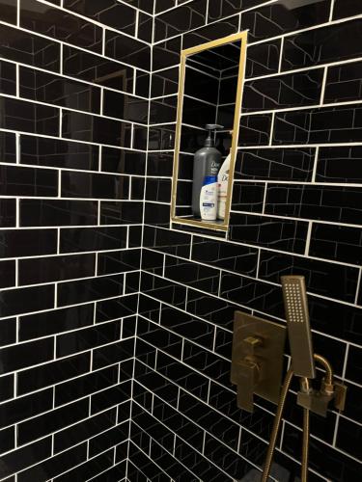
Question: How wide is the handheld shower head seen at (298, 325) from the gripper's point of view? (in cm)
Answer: About 3.8 centimeters

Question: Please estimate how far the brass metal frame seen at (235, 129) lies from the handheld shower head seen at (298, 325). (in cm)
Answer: About 45.4 centimeters

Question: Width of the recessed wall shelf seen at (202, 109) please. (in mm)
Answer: About 160 millimeters

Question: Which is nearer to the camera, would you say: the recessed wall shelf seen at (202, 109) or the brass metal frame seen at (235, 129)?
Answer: The brass metal frame

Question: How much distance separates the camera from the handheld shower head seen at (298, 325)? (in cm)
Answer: About 79.1 centimeters

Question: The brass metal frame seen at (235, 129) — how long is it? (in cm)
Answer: About 44.7 centimeters

